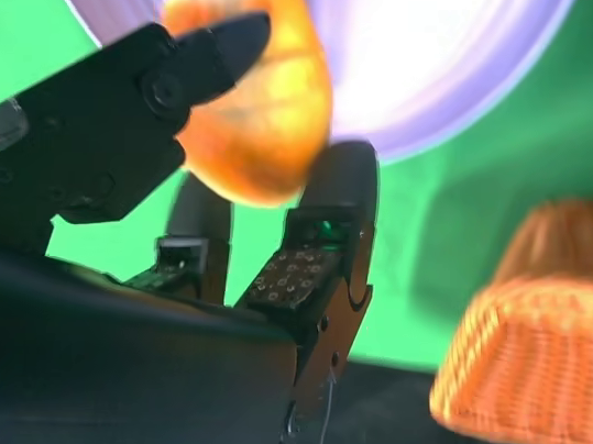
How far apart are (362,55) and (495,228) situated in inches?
5.35

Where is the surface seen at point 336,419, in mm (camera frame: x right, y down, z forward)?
(74, 370, 785)

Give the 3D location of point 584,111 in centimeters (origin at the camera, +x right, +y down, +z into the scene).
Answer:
(12.9, -4.9, 18.9)

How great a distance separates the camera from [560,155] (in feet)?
0.681

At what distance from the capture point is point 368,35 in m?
0.177

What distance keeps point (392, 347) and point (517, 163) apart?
0.774 feet

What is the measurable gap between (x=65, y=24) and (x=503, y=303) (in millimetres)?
255

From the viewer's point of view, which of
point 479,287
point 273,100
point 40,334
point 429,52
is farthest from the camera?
point 479,287

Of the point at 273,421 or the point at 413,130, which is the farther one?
the point at 413,130

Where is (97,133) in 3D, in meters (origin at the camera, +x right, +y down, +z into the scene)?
(-0.031, -0.014, 0.068)

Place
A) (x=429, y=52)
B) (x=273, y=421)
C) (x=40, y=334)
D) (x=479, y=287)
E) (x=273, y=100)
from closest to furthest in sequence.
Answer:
(x=40, y=334) < (x=273, y=421) < (x=273, y=100) < (x=429, y=52) < (x=479, y=287)

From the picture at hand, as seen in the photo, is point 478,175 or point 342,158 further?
point 478,175

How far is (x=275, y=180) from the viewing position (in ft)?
0.397

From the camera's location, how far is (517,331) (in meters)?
0.291

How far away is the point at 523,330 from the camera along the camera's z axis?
291mm

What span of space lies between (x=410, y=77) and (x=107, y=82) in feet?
0.482

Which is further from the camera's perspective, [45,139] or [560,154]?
[560,154]

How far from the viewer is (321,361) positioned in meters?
0.090

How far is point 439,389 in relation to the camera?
0.282m

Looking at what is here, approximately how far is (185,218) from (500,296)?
14.4 cm

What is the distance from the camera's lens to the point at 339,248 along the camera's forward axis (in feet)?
0.350

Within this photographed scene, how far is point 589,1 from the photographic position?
0.158 meters
